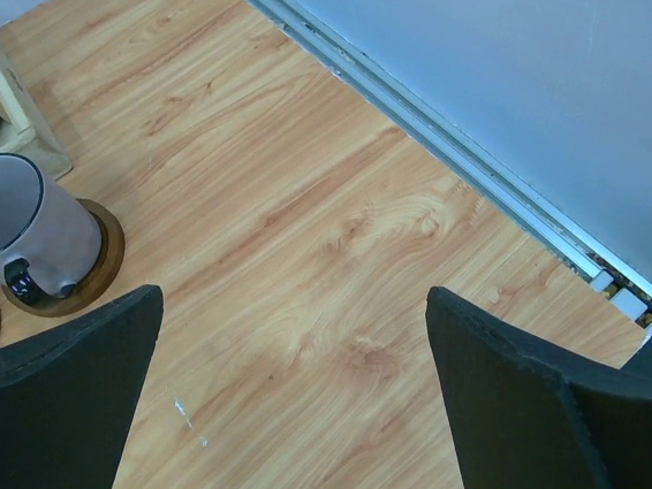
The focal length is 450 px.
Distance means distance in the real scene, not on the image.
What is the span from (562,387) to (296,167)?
1.153 feet

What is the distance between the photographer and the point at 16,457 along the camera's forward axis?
7.6cm

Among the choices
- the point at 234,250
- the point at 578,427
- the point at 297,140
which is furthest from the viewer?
the point at 297,140

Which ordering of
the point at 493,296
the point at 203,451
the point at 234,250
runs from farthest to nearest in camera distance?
1. the point at 234,250
2. the point at 493,296
3. the point at 203,451

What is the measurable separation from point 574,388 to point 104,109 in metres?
0.499

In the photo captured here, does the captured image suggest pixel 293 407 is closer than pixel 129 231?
Yes

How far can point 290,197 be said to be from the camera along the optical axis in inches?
15.49

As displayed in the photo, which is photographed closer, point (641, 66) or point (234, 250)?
point (641, 66)

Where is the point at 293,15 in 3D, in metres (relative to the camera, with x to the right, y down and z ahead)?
(-0.038, -0.263, 0.508)

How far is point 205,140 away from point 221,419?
0.831 ft

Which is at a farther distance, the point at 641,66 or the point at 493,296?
the point at 493,296

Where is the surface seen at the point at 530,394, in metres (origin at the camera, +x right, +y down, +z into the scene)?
(0.037, 0.027, 0.083)

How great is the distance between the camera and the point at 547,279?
34.4cm

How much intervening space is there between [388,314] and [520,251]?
116 mm

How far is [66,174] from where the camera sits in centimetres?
42.6

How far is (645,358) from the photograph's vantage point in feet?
1.053

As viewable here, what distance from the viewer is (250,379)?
1.090 ft

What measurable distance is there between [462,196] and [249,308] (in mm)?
200

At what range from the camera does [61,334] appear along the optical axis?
98 millimetres

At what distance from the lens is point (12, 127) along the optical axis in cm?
44.8

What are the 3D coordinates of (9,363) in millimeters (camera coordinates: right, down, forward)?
(-59, 22, 81)

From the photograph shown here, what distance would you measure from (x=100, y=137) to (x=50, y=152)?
2.13 inches

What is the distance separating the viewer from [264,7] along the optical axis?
517mm
